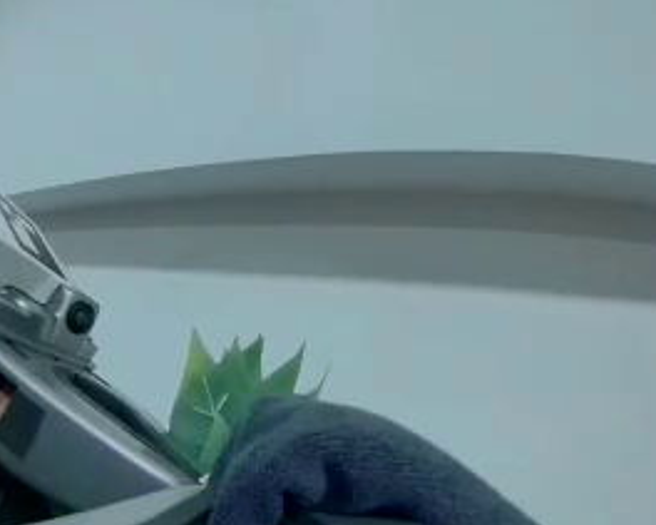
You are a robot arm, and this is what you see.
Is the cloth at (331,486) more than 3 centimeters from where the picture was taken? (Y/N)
Y.
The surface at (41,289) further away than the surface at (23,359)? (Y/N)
Y.
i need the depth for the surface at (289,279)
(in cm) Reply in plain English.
It's roughly 69.0 centimeters from the lens.
